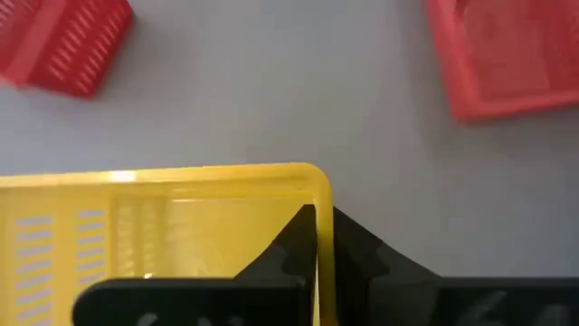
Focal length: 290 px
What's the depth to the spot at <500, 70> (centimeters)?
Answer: 19.3 centimeters
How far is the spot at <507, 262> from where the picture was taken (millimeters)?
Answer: 176 millimeters
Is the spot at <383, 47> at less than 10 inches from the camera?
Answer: Yes
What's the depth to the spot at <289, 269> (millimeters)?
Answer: 61 millimeters
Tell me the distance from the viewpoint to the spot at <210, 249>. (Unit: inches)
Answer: 6.8 inches
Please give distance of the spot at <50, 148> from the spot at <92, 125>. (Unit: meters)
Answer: 0.045 meters
